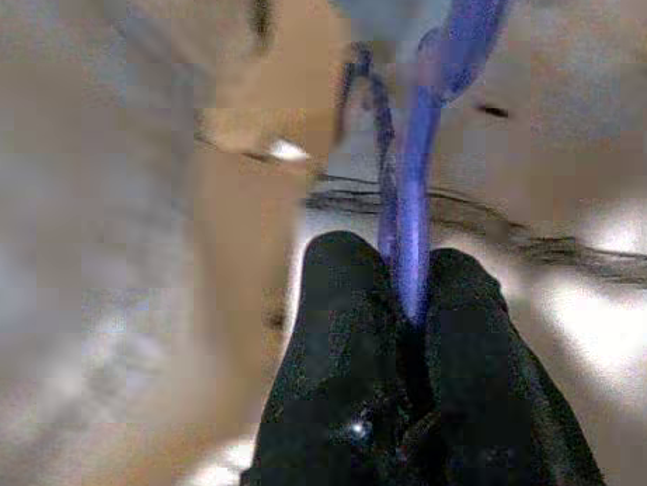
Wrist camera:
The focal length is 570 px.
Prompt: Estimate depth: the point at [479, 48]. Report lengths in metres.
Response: Approximately 0.070 metres

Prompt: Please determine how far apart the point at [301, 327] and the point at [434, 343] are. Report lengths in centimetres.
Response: Approximately 1.7 centimetres

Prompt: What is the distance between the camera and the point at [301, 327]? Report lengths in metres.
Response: Approximately 0.070 metres

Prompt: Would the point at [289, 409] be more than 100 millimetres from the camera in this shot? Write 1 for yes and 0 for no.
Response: 0

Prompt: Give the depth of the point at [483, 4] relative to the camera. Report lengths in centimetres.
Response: Approximately 6.5 centimetres

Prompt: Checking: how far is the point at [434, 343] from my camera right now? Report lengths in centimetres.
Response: Approximately 7.0 centimetres

